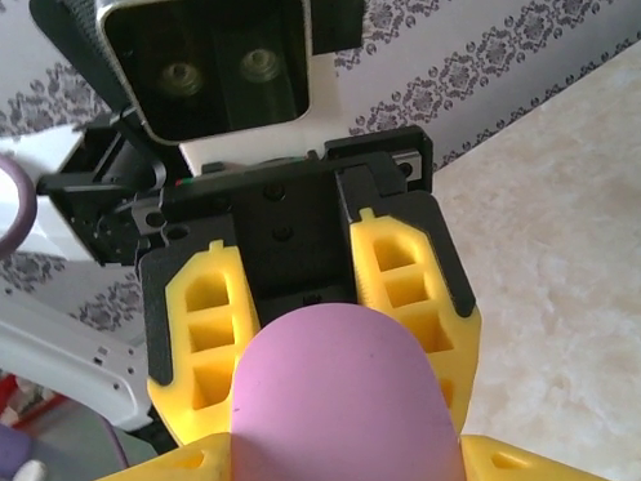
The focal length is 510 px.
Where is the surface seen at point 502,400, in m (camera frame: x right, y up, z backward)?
(0.165, -0.145, -0.443)

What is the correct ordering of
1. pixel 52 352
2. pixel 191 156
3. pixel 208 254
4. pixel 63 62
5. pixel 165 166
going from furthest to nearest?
pixel 63 62 → pixel 52 352 → pixel 165 166 → pixel 191 156 → pixel 208 254

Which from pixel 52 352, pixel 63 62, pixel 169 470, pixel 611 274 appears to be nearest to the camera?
pixel 169 470

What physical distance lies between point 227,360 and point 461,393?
54 mm

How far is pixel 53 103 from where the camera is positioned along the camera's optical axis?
24.77 inches

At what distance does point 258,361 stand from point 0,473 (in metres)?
0.867

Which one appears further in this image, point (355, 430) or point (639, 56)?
point (639, 56)

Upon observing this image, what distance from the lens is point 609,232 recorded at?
499 millimetres

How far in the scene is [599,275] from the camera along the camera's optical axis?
0.474 metres

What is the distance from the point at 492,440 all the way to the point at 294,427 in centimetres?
3.4

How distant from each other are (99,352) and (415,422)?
0.426m

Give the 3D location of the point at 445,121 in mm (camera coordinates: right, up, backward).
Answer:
(186, 176, -755)

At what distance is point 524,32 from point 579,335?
1.508 feet

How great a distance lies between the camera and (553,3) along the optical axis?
691 mm

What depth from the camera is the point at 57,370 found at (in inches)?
16.85

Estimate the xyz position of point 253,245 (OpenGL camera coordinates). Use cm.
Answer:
(-2.1, -0.2, -16.0)

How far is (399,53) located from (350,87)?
0.078m

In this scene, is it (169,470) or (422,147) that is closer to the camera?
(169,470)

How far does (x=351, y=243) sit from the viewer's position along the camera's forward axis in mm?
150

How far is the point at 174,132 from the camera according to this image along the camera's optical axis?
130 mm

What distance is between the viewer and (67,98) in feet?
2.067

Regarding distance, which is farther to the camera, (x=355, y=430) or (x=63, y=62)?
(x=63, y=62)

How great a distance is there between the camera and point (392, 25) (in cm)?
66.5
